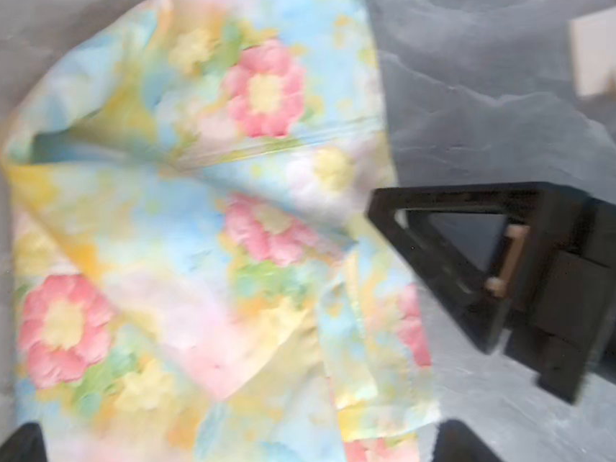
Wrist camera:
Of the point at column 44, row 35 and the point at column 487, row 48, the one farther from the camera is the point at column 487, row 48.
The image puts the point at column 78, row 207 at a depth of 0.191 metres.
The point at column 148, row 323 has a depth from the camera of 0.207 metres.
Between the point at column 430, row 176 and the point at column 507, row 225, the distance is 0.096 metres.
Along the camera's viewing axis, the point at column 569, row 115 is 0.314 metres out.
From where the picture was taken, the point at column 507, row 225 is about 0.204 metres away.
